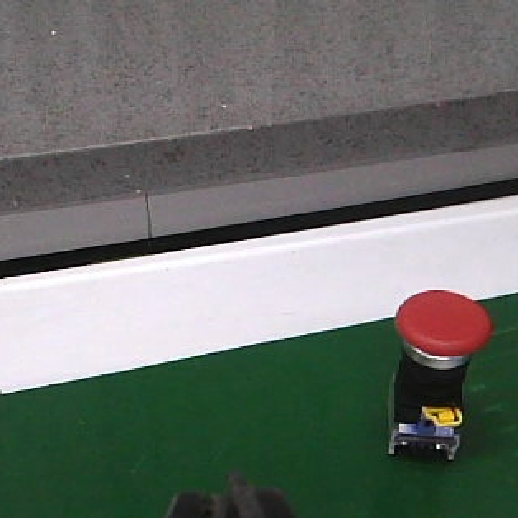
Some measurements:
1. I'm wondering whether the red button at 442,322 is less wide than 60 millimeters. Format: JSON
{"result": true}
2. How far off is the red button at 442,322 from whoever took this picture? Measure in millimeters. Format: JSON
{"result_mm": 328}
